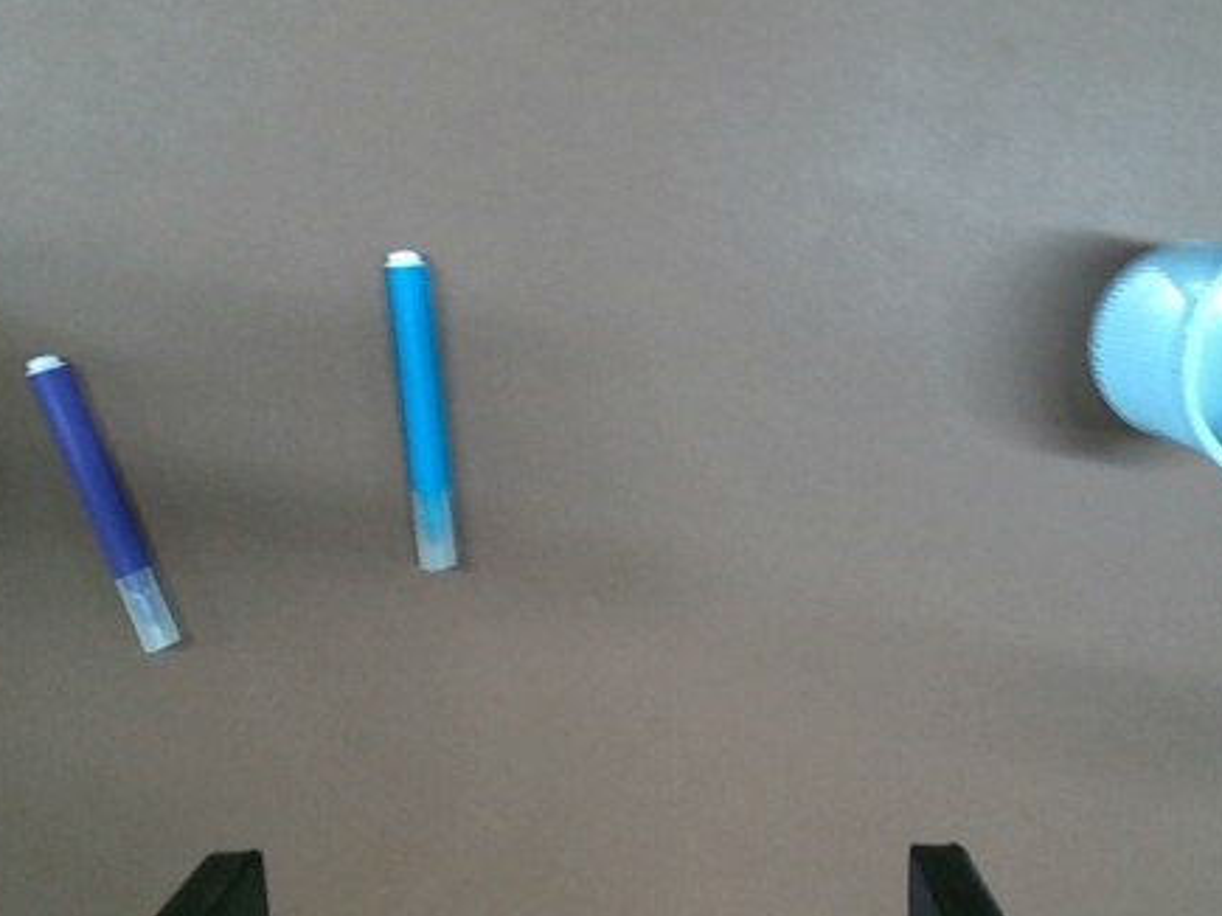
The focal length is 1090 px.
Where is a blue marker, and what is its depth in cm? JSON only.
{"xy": [51, 380], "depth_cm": 44.1}
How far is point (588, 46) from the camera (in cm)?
42.7
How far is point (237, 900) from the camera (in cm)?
13.9
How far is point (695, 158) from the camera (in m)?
0.436
